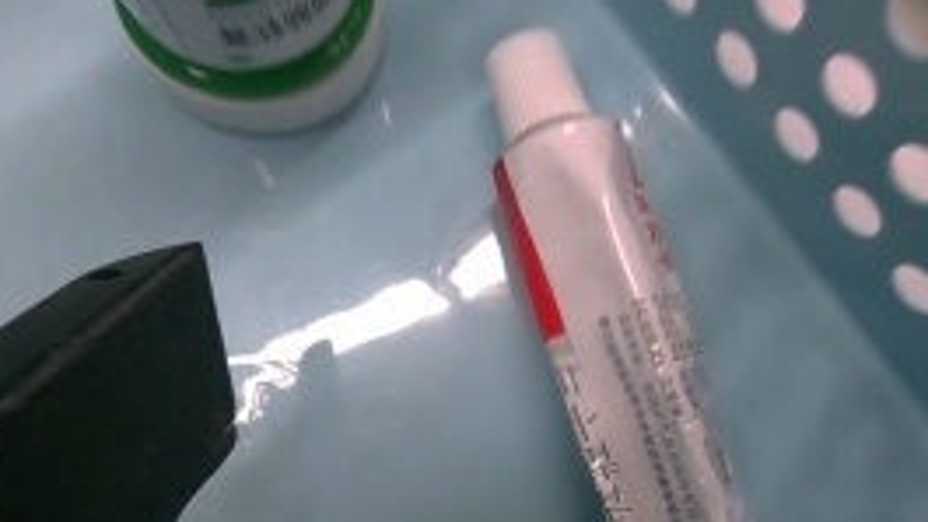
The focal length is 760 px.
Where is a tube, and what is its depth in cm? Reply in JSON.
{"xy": [649, 432], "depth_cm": 10.9}
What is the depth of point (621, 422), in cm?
11.1
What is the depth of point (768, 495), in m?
0.129
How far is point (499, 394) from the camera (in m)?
0.127
